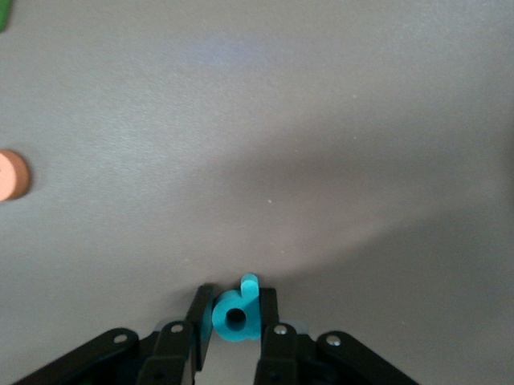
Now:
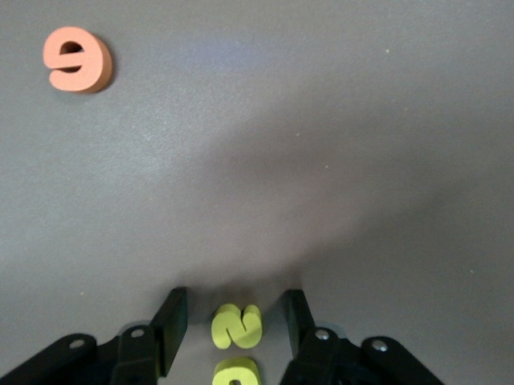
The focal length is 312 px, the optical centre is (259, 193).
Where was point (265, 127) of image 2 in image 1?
[159, 250]
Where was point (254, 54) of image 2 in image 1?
[154, 187]
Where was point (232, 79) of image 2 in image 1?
[134, 205]
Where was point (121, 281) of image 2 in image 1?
[18, 362]
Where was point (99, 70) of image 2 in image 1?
[12, 187]
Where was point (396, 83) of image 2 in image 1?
[277, 228]
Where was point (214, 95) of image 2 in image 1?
[117, 215]
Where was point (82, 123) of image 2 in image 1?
out of view
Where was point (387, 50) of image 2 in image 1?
[272, 200]
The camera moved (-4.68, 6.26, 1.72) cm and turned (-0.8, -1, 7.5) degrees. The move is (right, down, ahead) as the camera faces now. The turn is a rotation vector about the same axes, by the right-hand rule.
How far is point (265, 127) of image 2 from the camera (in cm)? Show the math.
Match in image 1: (159, 250)
Lens distortion: small
Without the rotation = (159, 250) rotated by (0.8, 1, -7.5) degrees = (173, 257)
Shift in y = 257 - 127 = 130 px
Pixels from centre = 257 - 193 = 64 px
Depth = (focal length * move down - pixels from centre * move ahead) / shift = (312 * 6.26 - 64 * 1.72) / 130 = (1953.12 - 110.08) / 130 = 1843.04 / 130 = 14.2 cm
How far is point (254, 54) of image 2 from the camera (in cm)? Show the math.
Match in image 1: (154, 187)
Lens distortion: small
Without the rotation = (154, 187) rotated by (0.8, 1, -7.5) degrees = (160, 196)
Shift in y = 196 - 54 = 142 px
Pixels from centre = 196 - 193 = 3 px
Depth = (focal length * move down - pixels from centre * move ahead) / shift = (312 * 6.26 - 3 * 1.72) / 142 = (1953.12 - 5.16) / 142 = 1947.96 / 142 = 13.7 cm
